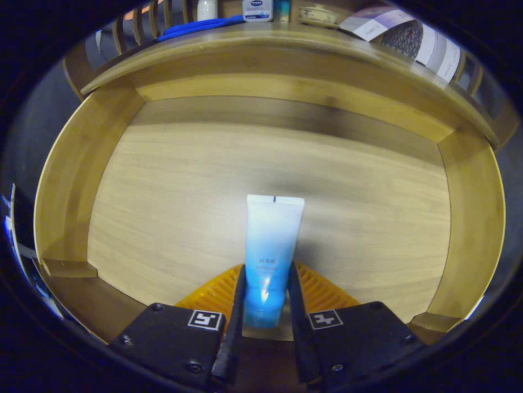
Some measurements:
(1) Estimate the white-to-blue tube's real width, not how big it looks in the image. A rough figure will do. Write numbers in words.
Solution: Three centimetres.
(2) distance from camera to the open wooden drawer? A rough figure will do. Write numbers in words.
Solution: Eighteen centimetres.
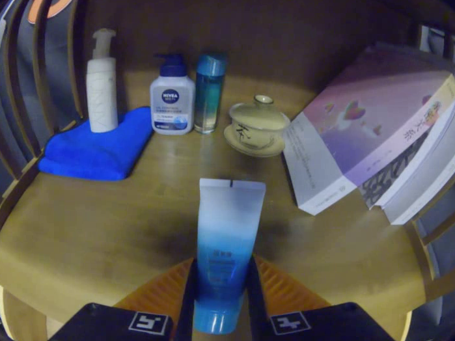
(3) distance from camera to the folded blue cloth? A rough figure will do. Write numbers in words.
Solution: Twenty-three centimetres.
